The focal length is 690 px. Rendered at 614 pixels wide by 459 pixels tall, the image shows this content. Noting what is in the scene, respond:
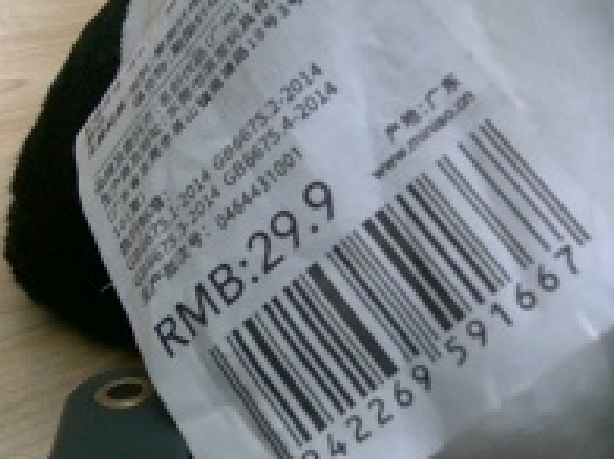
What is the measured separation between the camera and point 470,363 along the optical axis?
64 mm

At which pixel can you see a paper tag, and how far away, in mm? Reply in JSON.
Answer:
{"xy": [351, 240], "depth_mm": 70}

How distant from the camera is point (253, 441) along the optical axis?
73mm

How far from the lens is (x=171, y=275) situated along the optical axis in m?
0.08

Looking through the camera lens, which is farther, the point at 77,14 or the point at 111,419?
the point at 77,14

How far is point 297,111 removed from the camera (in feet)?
0.24

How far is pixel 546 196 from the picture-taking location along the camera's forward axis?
0.203ft

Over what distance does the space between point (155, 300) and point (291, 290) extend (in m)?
0.02

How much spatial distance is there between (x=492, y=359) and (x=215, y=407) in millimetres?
31

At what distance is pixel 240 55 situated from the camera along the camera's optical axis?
3.00 inches

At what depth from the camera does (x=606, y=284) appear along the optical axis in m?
0.06

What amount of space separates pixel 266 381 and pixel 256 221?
17 mm

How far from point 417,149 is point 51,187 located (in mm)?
89

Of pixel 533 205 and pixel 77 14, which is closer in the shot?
pixel 533 205

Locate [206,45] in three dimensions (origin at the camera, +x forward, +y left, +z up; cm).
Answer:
(7.9, 1.1, 2.1)

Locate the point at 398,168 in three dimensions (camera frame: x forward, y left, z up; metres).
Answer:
(0.068, -0.009, 0.006)

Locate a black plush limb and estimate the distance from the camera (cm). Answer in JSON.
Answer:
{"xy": [64, 224], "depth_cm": 13.5}

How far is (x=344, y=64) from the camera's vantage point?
70 mm

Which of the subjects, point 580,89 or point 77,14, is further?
point 77,14
